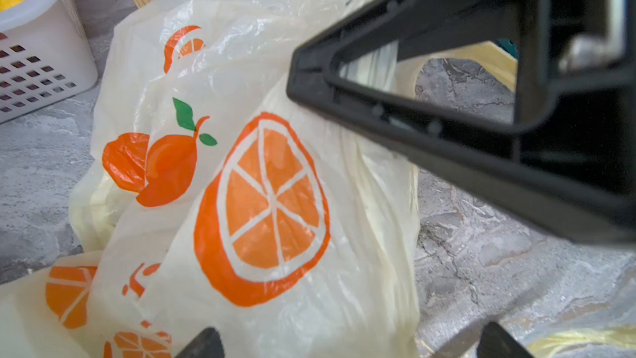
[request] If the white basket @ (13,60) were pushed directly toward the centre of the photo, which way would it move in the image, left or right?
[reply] right
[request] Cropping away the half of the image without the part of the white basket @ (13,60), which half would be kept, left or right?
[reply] left
